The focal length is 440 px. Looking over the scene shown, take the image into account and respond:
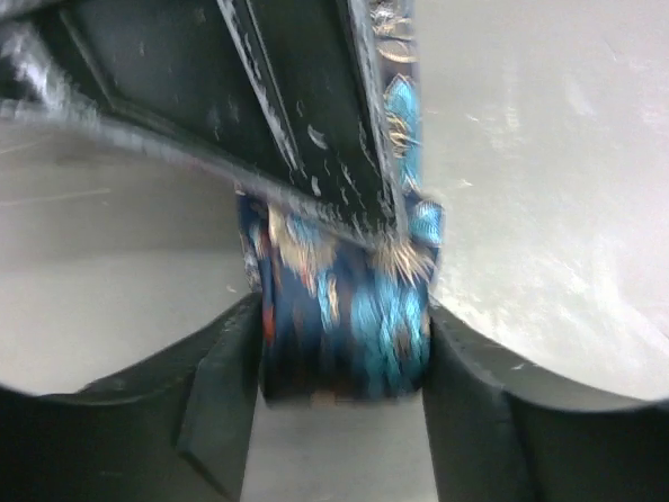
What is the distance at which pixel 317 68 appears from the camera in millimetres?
89

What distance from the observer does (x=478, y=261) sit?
15.0 centimetres

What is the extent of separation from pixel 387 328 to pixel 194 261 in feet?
0.247

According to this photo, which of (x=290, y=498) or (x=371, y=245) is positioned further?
(x=290, y=498)

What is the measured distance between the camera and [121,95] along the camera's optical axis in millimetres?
86

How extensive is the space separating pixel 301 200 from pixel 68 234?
0.097 meters

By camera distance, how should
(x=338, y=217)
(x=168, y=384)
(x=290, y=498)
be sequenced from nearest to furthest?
(x=168, y=384) < (x=338, y=217) < (x=290, y=498)

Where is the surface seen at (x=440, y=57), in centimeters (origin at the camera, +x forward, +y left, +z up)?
(15.1, -3.7, 6.7)

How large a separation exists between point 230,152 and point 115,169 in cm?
7.7

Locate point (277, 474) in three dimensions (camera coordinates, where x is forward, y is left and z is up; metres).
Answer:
(0.149, 0.019, -0.076)

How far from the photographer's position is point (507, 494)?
0.069 meters

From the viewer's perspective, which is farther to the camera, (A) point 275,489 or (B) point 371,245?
(A) point 275,489

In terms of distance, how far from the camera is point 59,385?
0.149 metres

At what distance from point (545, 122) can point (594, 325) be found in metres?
0.072

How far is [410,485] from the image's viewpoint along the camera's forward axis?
148mm

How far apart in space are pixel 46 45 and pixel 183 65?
2.3 cm

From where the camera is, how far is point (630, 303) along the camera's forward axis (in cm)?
15.0

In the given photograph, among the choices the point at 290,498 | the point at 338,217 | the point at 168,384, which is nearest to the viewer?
the point at 168,384

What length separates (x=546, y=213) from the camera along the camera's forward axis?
15.0 centimetres

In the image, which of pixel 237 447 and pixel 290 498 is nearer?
pixel 237 447

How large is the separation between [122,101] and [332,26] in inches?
1.74

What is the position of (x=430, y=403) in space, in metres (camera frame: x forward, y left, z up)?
(0.121, -0.026, -0.042)

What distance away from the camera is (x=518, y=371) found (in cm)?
8.2
